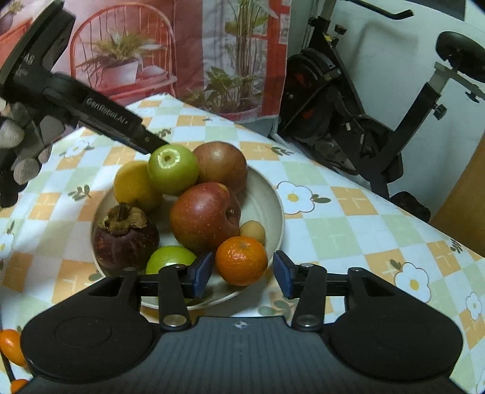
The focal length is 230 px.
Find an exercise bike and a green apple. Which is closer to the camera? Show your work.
Exercise bike: at (322, 114), depth ≈ 93.1 cm
Green apple: at (172, 164), depth ≈ 18.1 cm
Compare the depths: 18.1 < 93.1
Answer: green apple
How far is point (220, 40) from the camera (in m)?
0.72
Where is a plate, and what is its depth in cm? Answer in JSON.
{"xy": [260, 201], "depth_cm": 24.0}
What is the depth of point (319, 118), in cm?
95.8
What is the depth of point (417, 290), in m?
0.17
